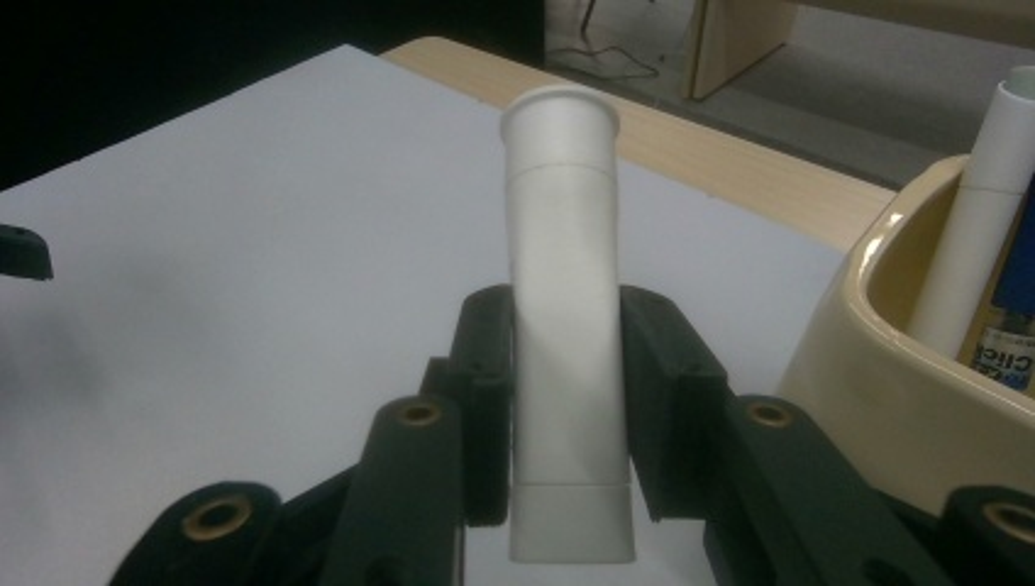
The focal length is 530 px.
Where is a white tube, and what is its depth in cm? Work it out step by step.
Location: (562, 303)
Endpoints: (515, 325), (618, 323)
Apparent size = √((618 − 515)² + (325 − 323)²) = 103 px
Physical size ≈ 1.8 cm
Distance = focal length × physical size / apparent size = 530 × 1.8 / 103 = 9.3 cm
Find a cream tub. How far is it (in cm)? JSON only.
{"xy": [901, 404], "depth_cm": 10.4}
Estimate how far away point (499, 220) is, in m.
0.314
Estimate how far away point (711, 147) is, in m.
0.381
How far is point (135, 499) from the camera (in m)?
0.214
